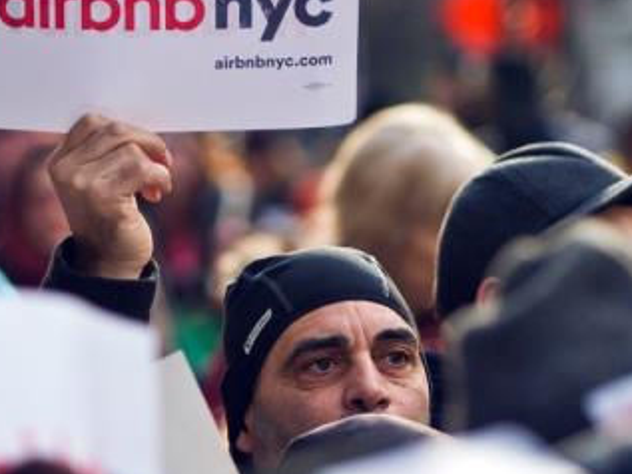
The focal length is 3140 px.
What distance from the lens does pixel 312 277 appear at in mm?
5549

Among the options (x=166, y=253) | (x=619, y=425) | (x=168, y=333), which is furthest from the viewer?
(x=166, y=253)

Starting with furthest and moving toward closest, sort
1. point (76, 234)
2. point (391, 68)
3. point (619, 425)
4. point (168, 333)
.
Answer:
1. point (391, 68)
2. point (168, 333)
3. point (76, 234)
4. point (619, 425)

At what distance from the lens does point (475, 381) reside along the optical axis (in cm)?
315

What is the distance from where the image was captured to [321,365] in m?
5.43

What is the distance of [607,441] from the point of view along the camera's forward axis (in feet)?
9.68

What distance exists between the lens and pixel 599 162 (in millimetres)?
5588

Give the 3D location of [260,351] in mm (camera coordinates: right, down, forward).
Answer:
(-98, 202, 5533)

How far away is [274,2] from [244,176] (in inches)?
433

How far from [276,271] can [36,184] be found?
4057mm

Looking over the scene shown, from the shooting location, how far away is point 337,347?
542 centimetres

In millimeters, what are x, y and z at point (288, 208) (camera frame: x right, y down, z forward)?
(-126, -131, 14180)

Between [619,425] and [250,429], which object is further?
[250,429]

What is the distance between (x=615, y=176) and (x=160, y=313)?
125 inches

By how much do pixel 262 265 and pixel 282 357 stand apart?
29cm

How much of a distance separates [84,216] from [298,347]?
0.56 metres

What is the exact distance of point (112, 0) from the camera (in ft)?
16.7

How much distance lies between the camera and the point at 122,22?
16.7 ft

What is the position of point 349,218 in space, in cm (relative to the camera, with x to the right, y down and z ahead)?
(8, -4, 707)

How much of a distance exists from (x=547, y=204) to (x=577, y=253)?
2122 mm

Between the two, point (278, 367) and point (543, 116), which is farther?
point (543, 116)

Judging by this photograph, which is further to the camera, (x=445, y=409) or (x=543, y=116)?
(x=543, y=116)

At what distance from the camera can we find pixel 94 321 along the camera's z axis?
126 inches
